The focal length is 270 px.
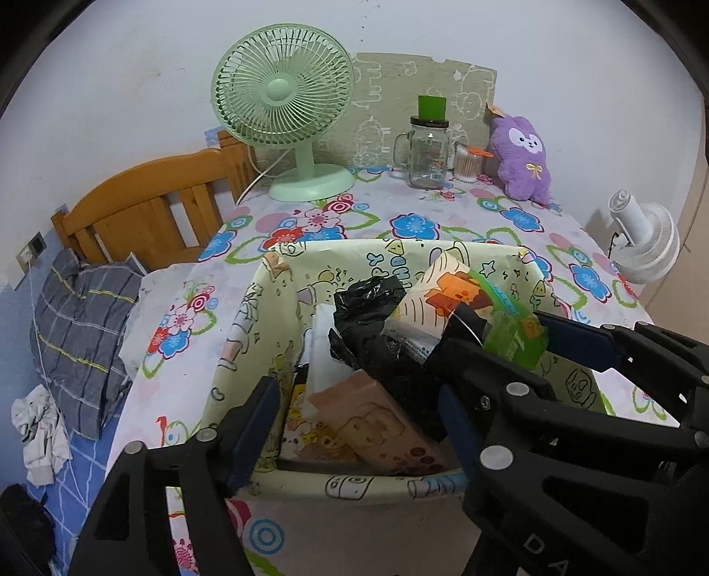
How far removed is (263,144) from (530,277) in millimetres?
409

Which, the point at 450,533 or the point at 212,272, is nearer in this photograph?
the point at 450,533

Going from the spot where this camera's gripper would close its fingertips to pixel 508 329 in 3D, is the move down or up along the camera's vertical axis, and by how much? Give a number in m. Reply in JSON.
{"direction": "up", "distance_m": 0.026}

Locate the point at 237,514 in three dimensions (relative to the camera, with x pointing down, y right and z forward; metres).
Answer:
(0.147, -0.086, 0.141)

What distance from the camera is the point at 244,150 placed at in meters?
0.51

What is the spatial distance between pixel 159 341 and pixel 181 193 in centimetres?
53.0

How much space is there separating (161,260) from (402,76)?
86.7 centimetres

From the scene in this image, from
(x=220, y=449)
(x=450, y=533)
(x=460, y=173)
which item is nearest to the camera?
(x=220, y=449)

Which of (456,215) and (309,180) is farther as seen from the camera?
(309,180)

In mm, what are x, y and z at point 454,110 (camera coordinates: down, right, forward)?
(-450, 220, 468)

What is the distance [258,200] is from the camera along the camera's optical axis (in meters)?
0.48

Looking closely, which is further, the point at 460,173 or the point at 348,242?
the point at 460,173

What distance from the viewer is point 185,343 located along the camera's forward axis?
251mm

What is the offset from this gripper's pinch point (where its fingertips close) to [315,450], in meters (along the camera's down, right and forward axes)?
(0.052, -0.025, 0.021)

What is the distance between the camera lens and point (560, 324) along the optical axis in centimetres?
10.4

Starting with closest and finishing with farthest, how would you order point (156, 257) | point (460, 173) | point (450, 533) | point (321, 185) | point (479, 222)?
point (450, 533) → point (479, 222) → point (321, 185) → point (460, 173) → point (156, 257)

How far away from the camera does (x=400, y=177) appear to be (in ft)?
1.74

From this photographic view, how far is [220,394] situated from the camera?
0.11 metres

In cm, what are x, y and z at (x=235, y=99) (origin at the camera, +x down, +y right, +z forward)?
(-30.9, -17.9, 28.1)

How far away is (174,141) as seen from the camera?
476 mm

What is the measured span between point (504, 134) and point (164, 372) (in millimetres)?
710

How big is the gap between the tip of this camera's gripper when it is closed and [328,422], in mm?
31

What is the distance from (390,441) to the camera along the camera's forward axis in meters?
0.13

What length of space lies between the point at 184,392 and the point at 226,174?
21.37 inches

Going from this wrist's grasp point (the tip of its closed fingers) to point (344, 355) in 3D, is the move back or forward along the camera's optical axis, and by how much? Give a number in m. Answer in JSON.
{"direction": "forward", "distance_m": 0.035}

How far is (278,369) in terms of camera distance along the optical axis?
172mm

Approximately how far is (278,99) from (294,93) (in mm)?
23
